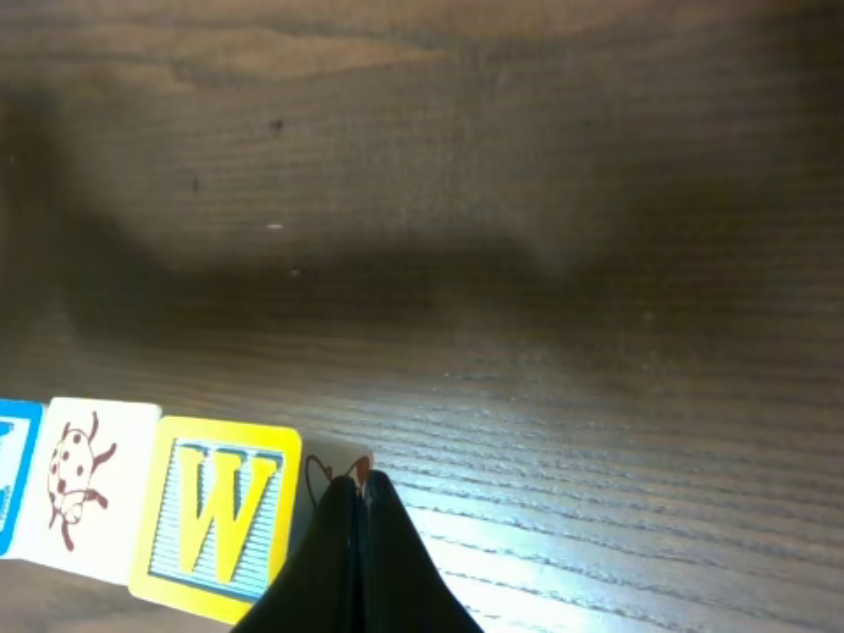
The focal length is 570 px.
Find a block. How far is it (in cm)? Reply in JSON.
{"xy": [85, 500], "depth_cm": 9.9}
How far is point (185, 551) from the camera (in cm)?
8.8
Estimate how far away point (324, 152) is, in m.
0.19
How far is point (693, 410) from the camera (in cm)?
14.6
